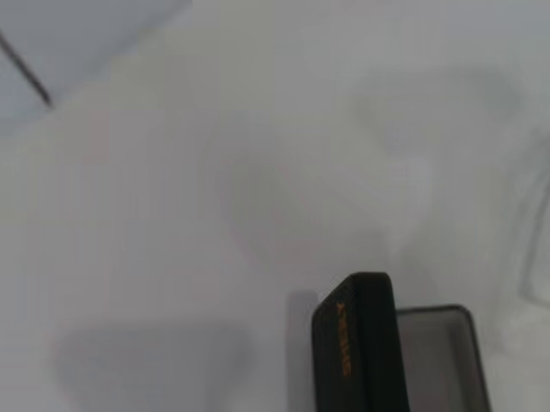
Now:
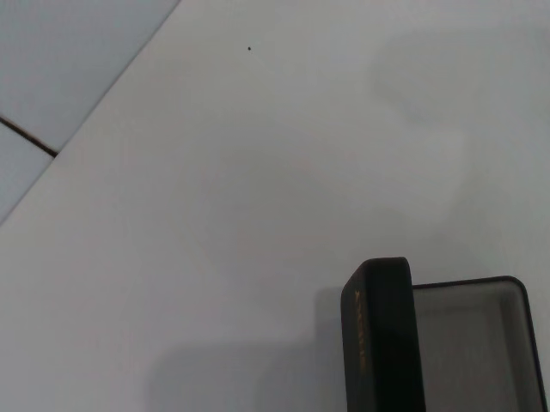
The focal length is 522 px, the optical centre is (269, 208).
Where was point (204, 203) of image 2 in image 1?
[179, 193]
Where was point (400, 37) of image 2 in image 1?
[388, 89]
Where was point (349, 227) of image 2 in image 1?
[305, 244]
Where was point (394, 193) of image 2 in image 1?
[351, 224]
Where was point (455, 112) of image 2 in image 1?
[419, 166]
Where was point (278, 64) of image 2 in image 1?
[275, 84]
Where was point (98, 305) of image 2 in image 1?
[58, 264]
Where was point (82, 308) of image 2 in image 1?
[42, 262]
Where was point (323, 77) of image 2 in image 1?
[313, 106]
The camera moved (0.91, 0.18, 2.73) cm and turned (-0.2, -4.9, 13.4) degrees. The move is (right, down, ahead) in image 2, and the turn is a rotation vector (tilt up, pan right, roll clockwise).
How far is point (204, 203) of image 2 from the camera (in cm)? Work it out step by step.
Same point in image 1: (179, 193)
Lens distortion: small
With the camera's turn undone = (179, 193) rotated by (0.2, 4.9, -13.4) degrees = (223, 207)
Disparity in x = 223 − 204 = 19 px
Pixels from centre = 223 − 269 = -46 px
Depth = (focal length × move right − pixels from centre × move ahead) ÷ disparity = (522 × 0.91 − (-46) × 2.73) ÷ 19 = (475.02 − (-125.58)) ÷ 19 = 600.6 ÷ 19 = 31.6 cm
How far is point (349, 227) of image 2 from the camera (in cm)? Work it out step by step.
Same point in image 1: (305, 244)
Lens distortion: small
With the camera's turn undone = (305, 244) rotated by (0.2, 4.9, -13.4) degrees = (357, 228)
Disparity in x = 357 − 349 = 8 px, too small to triangulate
Depth ≈ 28.2 cm
